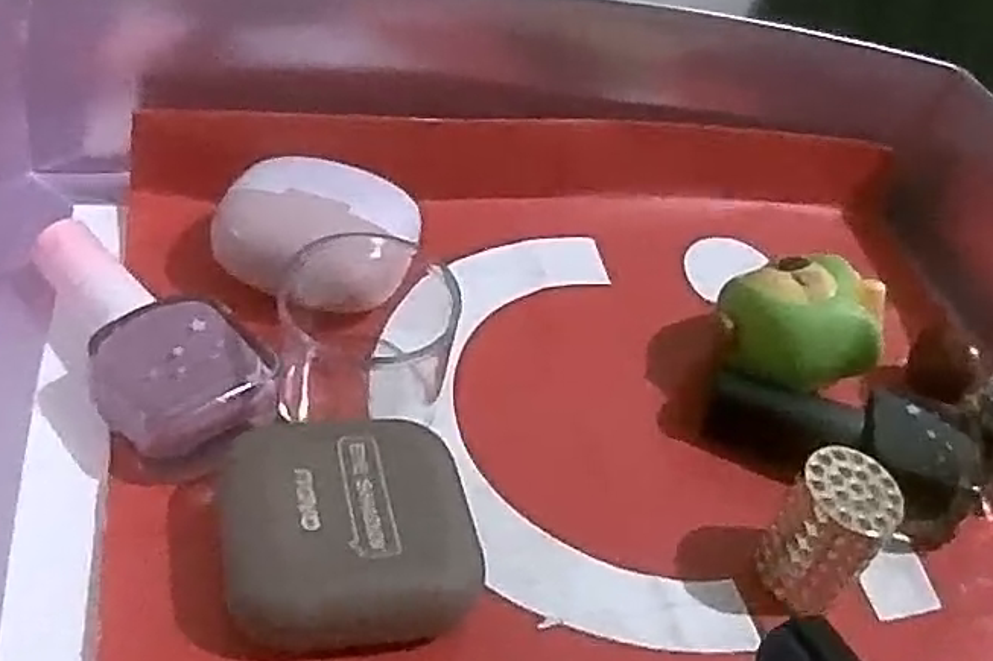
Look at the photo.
Input: Camera-to-lilac bottle range?
a: 11.4 cm
b: 33.8 cm
c: 6.7 cm
d: 19.7 cm
Output: d: 19.7 cm
Input: Any idea how wide the grey case is?
a: 3.3 cm
b: 4.8 cm
c: 2.2 cm
Output: b: 4.8 cm
Input: Between the lilac bottle @ 180,382 and the grey case @ 348,540, what's the distance?
a: 5.3 cm
b: 2.4 cm
c: 11.4 cm
Output: a: 5.3 cm
